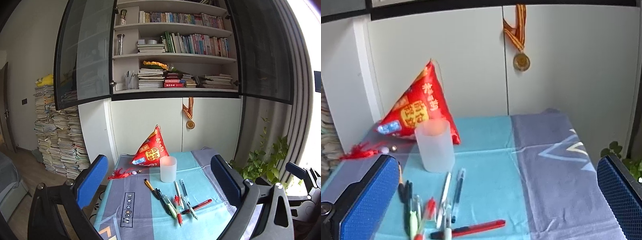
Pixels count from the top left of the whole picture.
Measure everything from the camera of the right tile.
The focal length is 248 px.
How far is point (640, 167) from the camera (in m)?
0.524
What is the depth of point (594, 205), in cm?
36.8
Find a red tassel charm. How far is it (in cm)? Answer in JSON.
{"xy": [363, 152], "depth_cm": 53.5}
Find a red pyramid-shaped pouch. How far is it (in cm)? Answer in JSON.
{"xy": [421, 108], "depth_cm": 55.2}
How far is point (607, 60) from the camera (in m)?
0.862
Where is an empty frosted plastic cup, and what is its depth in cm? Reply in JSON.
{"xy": [434, 146], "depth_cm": 45.9}
